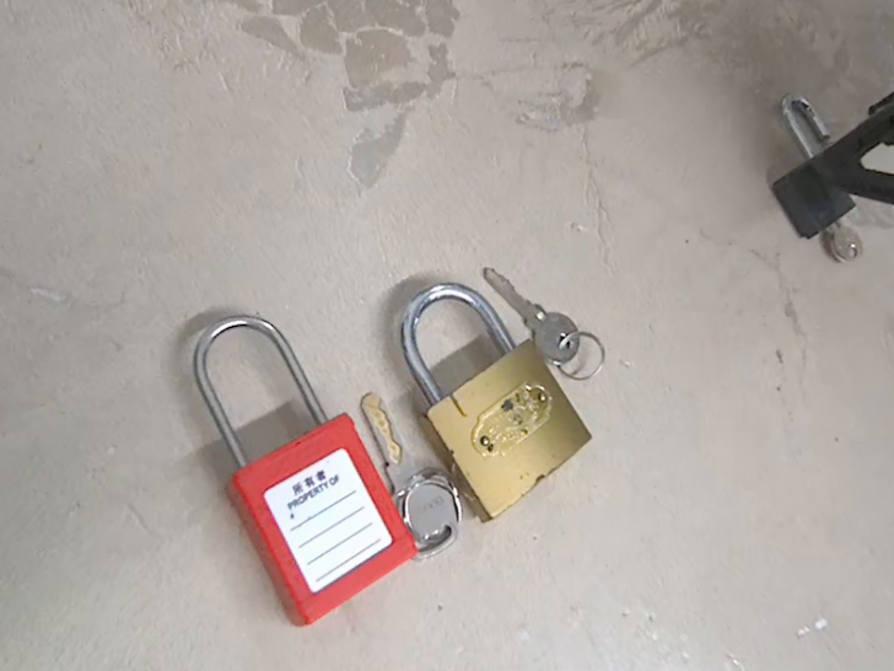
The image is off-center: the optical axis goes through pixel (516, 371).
(1) Hey, could you tell me where the shiny shackle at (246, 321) sits relative to the gripper camera? Give me x, y, z in cm, with the axes defined as x forward, y left, z up.
Solution: (26.1, 7.2, 1.0)
